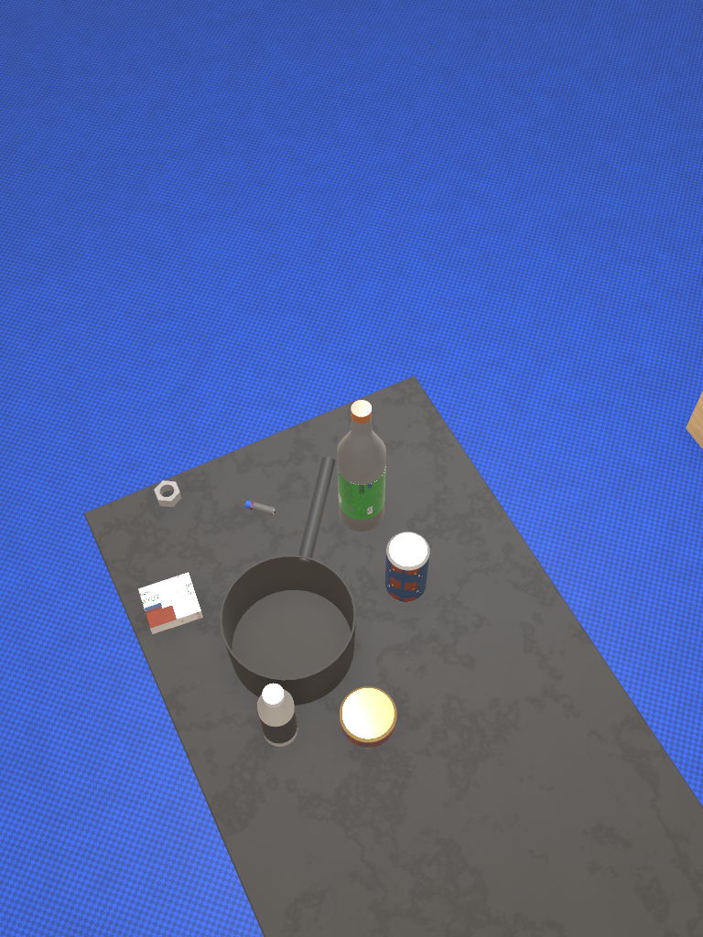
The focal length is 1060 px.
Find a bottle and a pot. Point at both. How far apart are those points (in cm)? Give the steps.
Bottle: at (362, 472), depth: about 161.2 cm
Pot: at (292, 617), depth: about 168.5 cm
Offset across the image: about 25.4 cm
Depth offset = 168.5 - 161.2 = 7.3 cm
Distance = sqrt(offset across the image^2 + depth offset^2) = sqrt(25.4^2 + 7.3^2) = 26.4 cm
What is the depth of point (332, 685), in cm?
160.8
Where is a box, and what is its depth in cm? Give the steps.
Location: (170, 603)
Edge pixels: (144, 611), (195, 595)
Apparent size = sqrt((195 - 144)^2 + (611 - 595)^2) = 53 px
Physical size: about 8.2 cm
Distance = focal length * physical size / apparent size = 1060 * 8.2 / 53 = 164.0 cm
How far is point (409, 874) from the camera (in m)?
1.48
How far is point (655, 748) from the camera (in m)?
1.57
